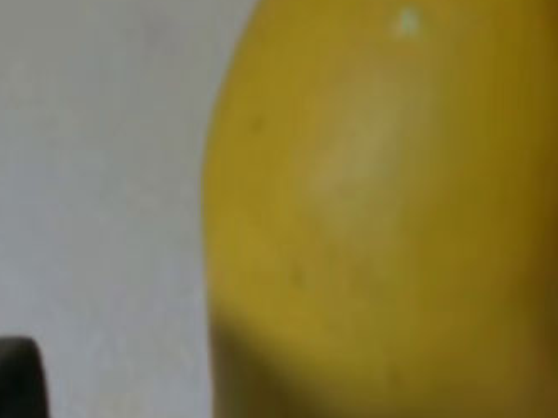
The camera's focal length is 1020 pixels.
Is the arm lined up on the fruit at pixel <422, 118>, give or take 0.6 inches? Nope.
Along the approach direction, how far must the gripper still advance to reach the fruit at pixel <422, 118>? Tell me briefly. Roughly 0.7 inches ahead of the tips.
